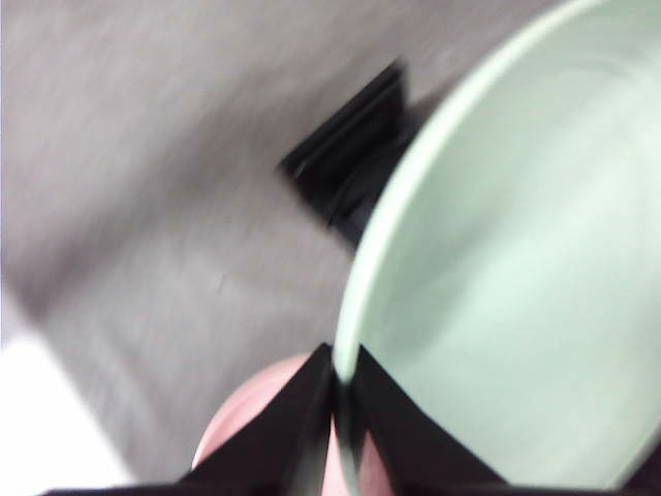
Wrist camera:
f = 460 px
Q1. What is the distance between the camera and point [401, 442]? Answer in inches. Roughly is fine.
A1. 3 inches.

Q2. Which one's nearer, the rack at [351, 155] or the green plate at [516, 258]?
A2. The green plate.

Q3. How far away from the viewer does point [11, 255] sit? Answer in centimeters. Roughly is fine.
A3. 42 centimeters.

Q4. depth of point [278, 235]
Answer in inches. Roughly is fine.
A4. 16 inches.

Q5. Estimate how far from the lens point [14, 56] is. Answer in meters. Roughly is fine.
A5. 0.47 meters.

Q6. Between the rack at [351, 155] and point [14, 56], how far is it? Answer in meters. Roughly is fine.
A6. 0.38 meters.

